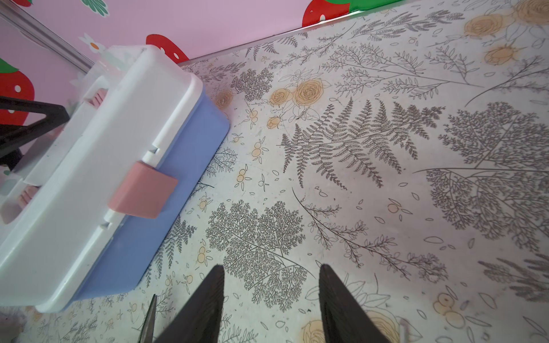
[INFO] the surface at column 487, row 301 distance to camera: 122mm
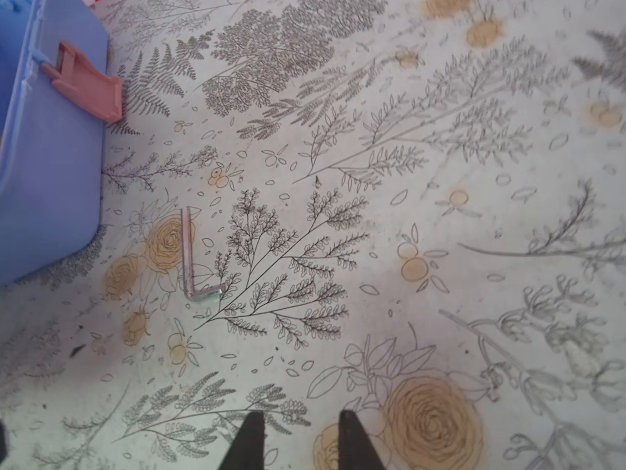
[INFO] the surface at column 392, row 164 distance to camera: 192mm
